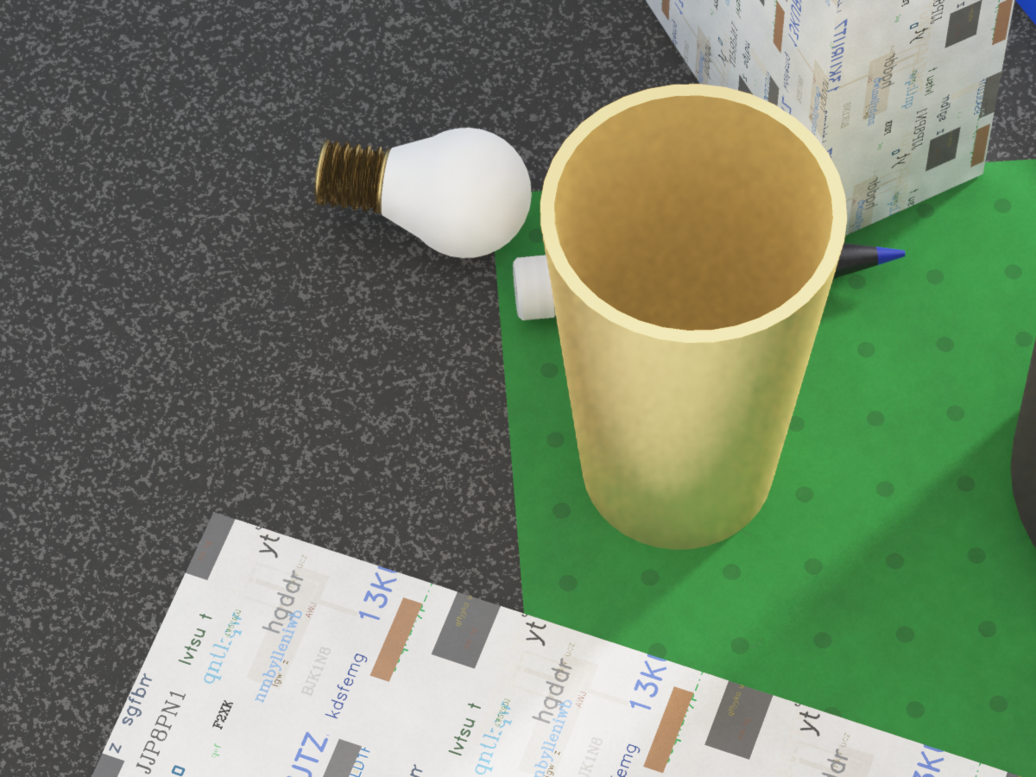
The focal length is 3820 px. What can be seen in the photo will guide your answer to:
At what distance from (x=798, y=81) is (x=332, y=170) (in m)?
0.119

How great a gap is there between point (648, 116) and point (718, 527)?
11.3 centimetres

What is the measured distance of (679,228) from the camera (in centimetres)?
88.1

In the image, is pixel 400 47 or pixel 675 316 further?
pixel 400 47

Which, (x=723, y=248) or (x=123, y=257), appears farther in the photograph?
(x=123, y=257)

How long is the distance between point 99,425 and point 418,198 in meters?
0.095

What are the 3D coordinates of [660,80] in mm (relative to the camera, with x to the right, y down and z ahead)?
(36, -79, 982)

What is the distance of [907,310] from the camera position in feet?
3.108

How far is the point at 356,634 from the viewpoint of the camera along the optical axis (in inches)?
35.57

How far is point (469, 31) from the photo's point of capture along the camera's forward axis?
990 millimetres

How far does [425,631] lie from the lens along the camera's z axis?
904 mm

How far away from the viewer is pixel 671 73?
98.3 cm

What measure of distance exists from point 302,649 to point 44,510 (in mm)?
74

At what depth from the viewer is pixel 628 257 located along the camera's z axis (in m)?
0.885

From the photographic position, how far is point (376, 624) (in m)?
0.905

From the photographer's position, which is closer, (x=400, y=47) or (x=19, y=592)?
(x=19, y=592)

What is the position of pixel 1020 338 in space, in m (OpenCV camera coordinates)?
(0.124, -0.012, 0.943)

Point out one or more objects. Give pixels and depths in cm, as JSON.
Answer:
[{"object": "bulb", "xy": [434, 188], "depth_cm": 93.2}]
